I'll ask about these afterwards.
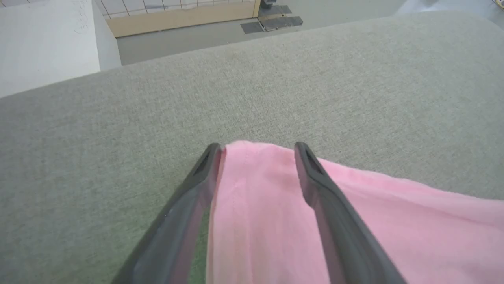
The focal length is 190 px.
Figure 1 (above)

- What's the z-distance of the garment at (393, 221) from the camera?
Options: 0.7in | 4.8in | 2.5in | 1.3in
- 4.8in
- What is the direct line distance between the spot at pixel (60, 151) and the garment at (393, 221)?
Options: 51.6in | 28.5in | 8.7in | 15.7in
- 8.7in
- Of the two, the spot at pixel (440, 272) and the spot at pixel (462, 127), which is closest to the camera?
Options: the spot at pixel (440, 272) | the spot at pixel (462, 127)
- the spot at pixel (440, 272)
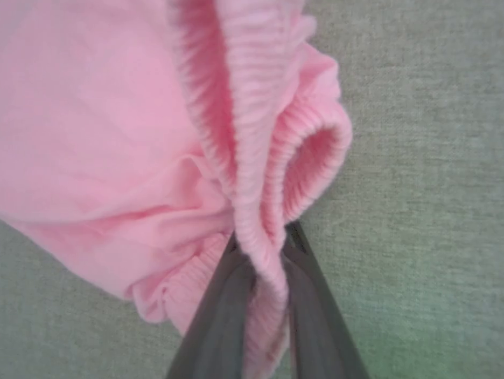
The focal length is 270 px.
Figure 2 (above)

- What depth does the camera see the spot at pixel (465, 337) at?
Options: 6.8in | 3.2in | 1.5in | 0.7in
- 3.2in
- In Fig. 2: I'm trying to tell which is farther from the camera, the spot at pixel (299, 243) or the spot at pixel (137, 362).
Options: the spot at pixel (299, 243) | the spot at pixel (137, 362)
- the spot at pixel (137, 362)
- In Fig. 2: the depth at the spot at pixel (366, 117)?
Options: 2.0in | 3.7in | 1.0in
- 3.7in
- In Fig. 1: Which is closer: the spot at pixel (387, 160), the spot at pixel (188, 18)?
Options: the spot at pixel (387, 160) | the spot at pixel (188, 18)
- the spot at pixel (387, 160)
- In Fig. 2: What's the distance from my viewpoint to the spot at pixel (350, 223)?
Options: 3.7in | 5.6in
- 3.7in
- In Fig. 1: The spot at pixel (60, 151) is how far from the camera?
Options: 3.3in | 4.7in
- 4.7in
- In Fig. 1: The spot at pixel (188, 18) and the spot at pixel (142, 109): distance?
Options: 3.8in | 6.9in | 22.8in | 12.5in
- 22.8in
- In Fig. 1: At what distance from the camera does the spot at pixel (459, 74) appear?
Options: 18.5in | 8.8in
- 8.8in
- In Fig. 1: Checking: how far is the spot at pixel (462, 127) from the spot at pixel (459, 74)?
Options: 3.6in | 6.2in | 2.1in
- 3.6in
